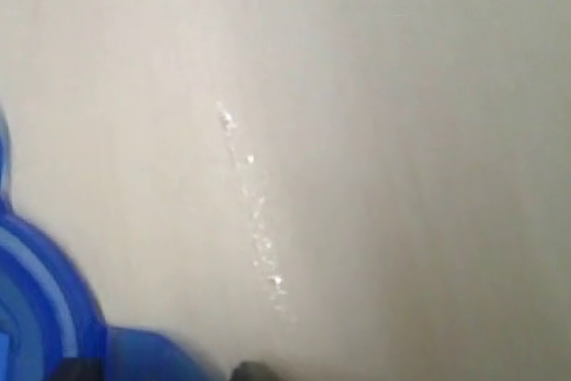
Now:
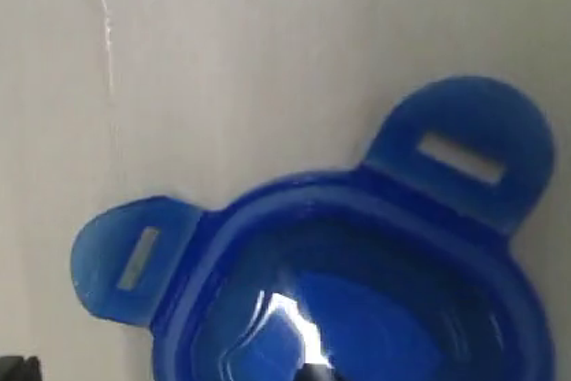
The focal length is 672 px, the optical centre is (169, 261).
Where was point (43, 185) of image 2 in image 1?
out of view
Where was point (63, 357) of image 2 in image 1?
out of view
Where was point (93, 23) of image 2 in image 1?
out of view
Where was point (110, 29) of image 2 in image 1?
out of view
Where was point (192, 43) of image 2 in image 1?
out of view
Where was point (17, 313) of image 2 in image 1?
out of view
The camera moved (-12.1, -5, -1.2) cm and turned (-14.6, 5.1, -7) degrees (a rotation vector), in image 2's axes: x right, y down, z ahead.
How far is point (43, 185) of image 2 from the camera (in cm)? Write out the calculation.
Same point in image 1: out of view, so can't triangulate
Depth by eye ≈ 16.8 cm
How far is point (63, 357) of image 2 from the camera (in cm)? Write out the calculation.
Same point in image 1: out of view, so can't triangulate
Depth by eye ≈ 18.0 cm
